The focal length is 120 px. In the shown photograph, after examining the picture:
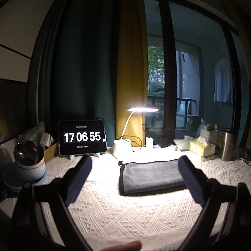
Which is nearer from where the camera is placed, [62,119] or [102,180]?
[102,180]

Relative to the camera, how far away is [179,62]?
2.570 meters

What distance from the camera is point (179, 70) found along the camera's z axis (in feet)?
8.863

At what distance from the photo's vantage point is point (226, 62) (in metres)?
1.223

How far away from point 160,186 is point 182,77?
301.0 cm

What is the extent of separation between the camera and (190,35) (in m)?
1.633

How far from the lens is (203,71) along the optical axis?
1918 mm

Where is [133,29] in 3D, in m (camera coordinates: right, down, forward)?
(0.033, -0.534, 0.501)

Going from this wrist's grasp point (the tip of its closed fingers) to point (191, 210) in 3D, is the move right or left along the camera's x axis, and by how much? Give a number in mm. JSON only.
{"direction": "right", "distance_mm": 161}

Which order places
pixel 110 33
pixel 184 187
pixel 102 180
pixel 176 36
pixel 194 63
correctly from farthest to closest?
1. pixel 194 63
2. pixel 176 36
3. pixel 110 33
4. pixel 102 180
5. pixel 184 187

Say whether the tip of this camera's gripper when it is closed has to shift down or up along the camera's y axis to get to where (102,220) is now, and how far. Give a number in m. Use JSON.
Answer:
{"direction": "down", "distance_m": 0.193}

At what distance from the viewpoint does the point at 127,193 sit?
0.315m

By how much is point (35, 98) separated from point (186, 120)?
8.802ft

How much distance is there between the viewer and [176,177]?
357 millimetres

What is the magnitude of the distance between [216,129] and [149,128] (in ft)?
1.665

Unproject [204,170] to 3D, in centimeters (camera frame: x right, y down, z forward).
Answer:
(33.4, 19.6, 39.7)

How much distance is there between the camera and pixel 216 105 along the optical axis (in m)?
1.715

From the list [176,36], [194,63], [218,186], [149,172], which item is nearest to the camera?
[218,186]

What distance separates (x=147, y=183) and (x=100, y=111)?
44.7cm

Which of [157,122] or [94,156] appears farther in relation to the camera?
[157,122]

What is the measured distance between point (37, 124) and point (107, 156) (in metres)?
0.435

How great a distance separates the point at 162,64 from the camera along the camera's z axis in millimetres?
774

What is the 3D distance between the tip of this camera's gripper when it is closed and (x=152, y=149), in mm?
514

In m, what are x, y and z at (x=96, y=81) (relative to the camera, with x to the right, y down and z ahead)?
(-0.155, -0.235, 0.587)

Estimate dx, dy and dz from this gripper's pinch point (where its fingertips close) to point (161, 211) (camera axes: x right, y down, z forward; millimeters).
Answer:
(80, 191, 108)

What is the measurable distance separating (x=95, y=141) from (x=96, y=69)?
38.2 cm

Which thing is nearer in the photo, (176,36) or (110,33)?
(110,33)
